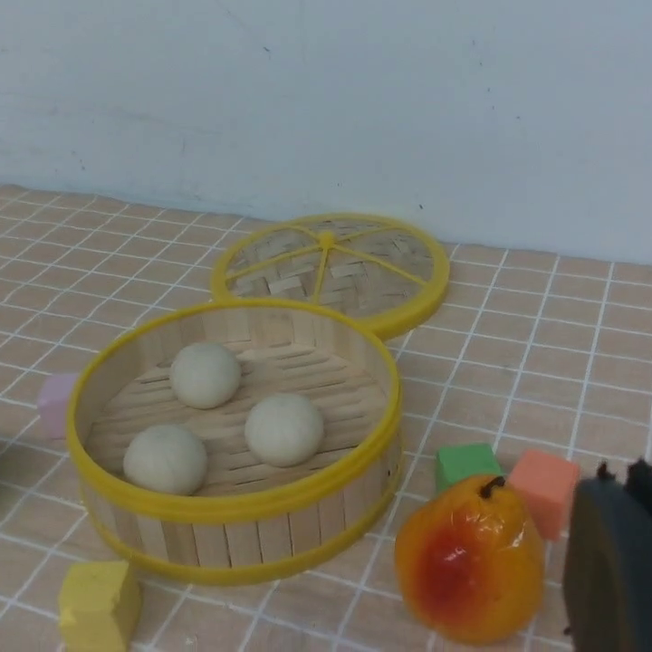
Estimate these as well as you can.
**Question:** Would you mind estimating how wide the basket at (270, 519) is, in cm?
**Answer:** Somewhere near 20.7 centimeters.

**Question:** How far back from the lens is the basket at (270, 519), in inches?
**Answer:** 18.1 inches from the camera.

